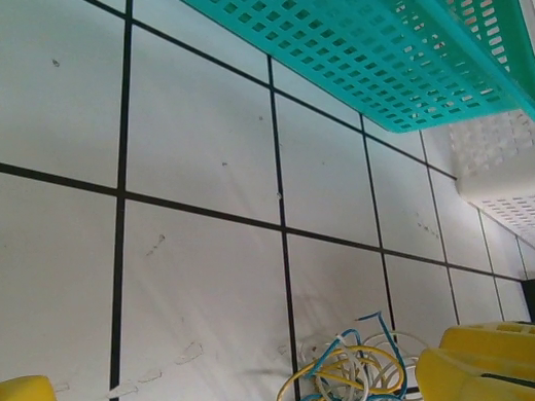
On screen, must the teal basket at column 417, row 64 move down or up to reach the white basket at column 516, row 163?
down
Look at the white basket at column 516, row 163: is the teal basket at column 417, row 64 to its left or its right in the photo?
left
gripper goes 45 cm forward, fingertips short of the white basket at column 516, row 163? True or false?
false
